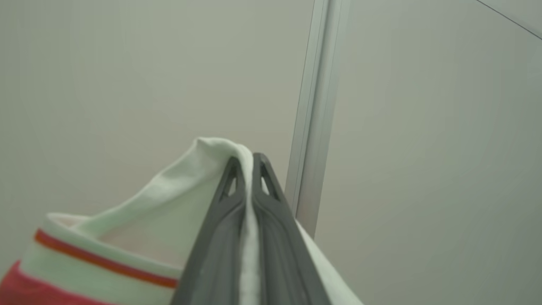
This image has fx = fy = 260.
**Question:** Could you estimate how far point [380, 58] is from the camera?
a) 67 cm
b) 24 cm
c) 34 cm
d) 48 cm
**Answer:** d

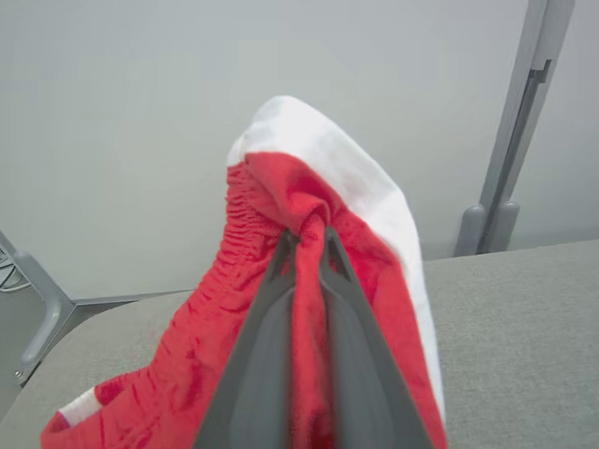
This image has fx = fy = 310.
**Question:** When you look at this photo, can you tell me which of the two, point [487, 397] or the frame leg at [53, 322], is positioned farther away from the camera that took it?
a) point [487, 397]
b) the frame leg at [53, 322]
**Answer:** b

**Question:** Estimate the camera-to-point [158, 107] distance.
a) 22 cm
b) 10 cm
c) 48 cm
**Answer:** c

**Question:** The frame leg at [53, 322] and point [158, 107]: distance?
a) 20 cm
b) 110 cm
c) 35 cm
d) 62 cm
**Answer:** d

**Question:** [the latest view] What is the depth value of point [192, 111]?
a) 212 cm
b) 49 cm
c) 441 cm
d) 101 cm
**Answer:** b

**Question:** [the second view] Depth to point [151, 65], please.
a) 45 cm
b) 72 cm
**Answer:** a

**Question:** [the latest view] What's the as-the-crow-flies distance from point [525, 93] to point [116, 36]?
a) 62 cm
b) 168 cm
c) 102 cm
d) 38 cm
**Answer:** a

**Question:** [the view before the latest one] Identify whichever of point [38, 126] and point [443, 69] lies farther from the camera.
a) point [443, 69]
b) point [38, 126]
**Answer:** a

